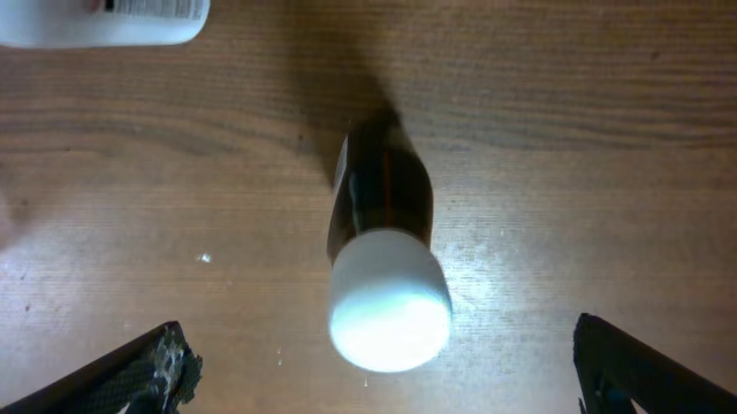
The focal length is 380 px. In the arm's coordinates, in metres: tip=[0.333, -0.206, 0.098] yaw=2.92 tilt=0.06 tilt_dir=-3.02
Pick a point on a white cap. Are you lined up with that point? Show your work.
White cap: at (386, 286)
Where the gripper would land: (364, 342)
Gap right in the image ≈ 0.004 m
Gap up in the image ≈ 0.023 m
Image right, in the arm's axes = (cos(yaw), sin(yaw)) = (cos(2.92), sin(2.92)) = (-0.976, 0.220)
Image up, in the arm's axes = (-sin(yaw), cos(yaw)) = (-0.220, -0.976)
Move = gap right × image right + gap up × image up = 0.004 × (-0.976, 0.220) + 0.023 × (-0.220, -0.976) = (-0.009, -0.022) m
Goal = tip + move = (0.333, -0.206) + (-0.009, -0.022) = (0.324, -0.228) m
Distance to move = √((-0.009)² + (-0.022)²) = 0.024 m
Lined up (within 0.02 m)? 0.024 ≥ 0.02, so no
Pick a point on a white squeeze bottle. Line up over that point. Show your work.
White squeeze bottle: at (109, 17)
Where the gripper would land: (364, 342)
Gap right in the image ≈ -0.062 m
Gap up in the image ≈ 0.076 m
Image right, in the arm's axes = (cos(yaw), sin(yaw)) = (cos(2.92), sin(2.92)) = (-0.976, 0.220)
Image up, in the arm's axes = (-sin(yaw), cos(yaw)) = (-0.220, -0.976)
Move = gap right × image right + gap up × image up = -0.062 × (-0.976, 0.220) + 0.076 × (-0.220, -0.976) = (0.044, -0.088) m
Goal = tip + move = (0.333, -0.206) + (0.044, -0.088) = (0.377, -0.294) m
Distance to move = √(0.044² + (-0.088)²) = 0.098 m
Lined up to begin with (within 0.02 m)? 0.098 ≥ 0.02, so no
